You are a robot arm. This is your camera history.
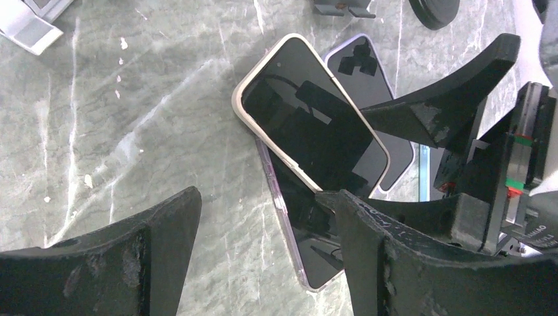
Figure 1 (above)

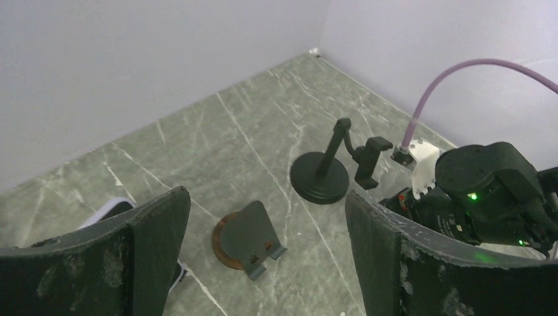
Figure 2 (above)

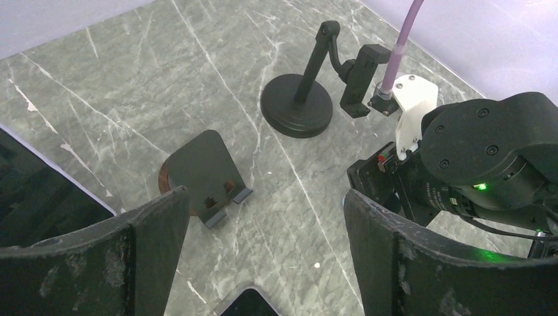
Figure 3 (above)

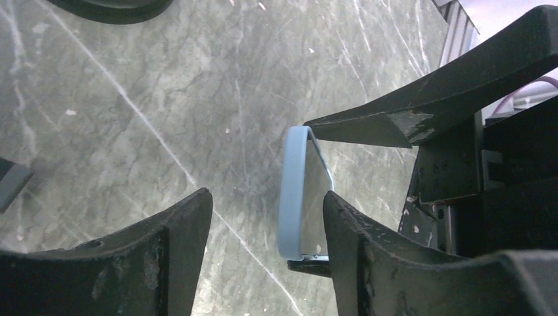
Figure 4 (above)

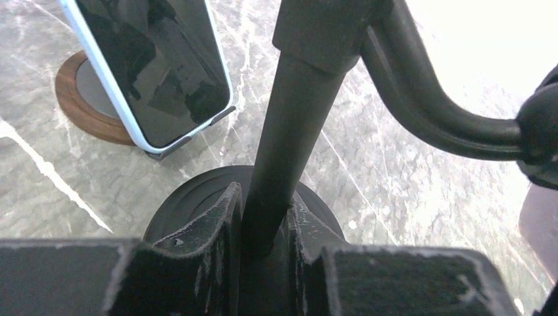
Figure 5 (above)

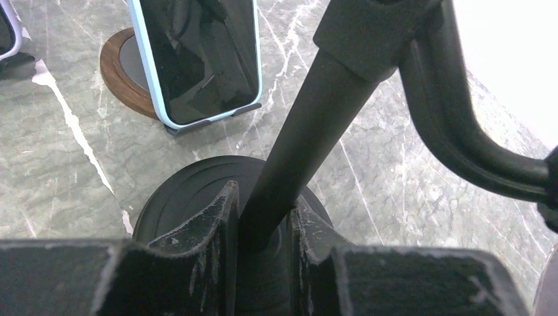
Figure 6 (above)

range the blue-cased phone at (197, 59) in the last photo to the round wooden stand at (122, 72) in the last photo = 5.7 cm.
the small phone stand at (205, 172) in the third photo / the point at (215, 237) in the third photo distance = 8.1 cm.
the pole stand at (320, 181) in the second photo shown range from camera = 51.8 cm.
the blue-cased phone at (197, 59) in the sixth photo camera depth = 16.2 cm.
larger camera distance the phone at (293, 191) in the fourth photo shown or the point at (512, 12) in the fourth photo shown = The point at (512, 12) in the fourth photo shown.
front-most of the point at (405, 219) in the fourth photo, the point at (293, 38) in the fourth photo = The point at (293, 38) in the fourth photo.
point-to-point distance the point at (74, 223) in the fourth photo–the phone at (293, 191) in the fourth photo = 14.2 cm.
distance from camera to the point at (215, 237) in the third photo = 33.2 cm.
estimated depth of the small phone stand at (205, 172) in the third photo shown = 31.0 cm.
